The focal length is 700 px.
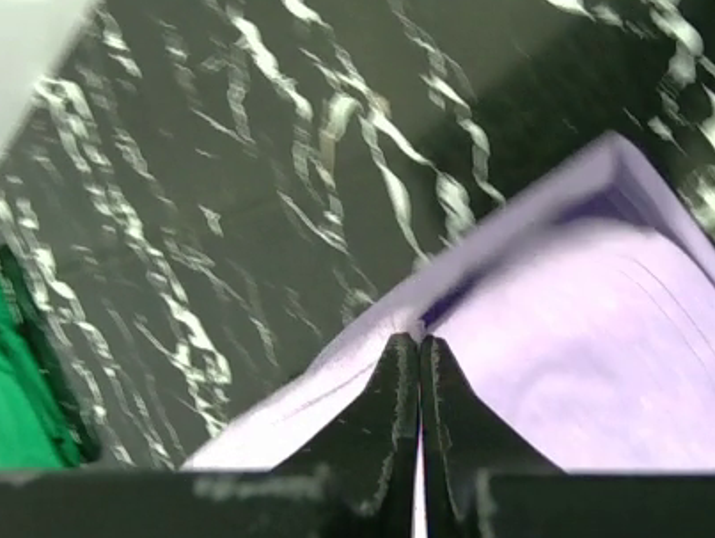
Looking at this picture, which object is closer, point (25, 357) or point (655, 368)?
point (655, 368)

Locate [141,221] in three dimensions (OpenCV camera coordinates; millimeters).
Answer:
(-128, -29, 428)

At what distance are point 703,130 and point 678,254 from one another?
39 millimetres

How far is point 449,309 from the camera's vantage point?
10.68 inches

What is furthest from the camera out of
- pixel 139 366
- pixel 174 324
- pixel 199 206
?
pixel 139 366

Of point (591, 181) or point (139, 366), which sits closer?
point (591, 181)

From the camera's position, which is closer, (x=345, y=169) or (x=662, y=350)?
(x=662, y=350)

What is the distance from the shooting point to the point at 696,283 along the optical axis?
208mm

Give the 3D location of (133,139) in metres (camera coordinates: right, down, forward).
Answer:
(-0.124, -0.073, 0.402)

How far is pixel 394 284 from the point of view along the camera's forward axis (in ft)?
0.996

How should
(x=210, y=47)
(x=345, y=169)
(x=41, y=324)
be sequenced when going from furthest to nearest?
(x=41, y=324)
(x=210, y=47)
(x=345, y=169)

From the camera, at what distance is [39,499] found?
0.116 feet

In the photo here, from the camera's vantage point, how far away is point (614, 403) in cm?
24.2

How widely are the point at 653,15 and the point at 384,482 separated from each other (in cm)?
17.6

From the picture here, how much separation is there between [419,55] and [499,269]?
0.084m

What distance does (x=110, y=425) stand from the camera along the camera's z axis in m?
0.568

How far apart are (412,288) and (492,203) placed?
0.057 m

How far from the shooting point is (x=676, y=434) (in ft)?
0.756

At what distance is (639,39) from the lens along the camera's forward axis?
7.85 inches

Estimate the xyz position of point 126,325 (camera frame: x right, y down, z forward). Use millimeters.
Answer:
(-155, 38, 489)

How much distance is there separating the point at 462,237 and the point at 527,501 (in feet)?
0.789

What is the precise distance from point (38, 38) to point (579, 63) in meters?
0.308

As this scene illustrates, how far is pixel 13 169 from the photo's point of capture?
522 mm
